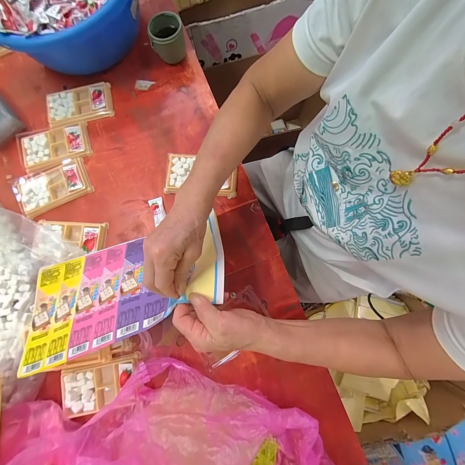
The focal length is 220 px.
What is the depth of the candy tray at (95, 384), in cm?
37.2
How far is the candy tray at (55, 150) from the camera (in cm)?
45.5
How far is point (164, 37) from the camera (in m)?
0.427
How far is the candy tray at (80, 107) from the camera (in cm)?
47.0
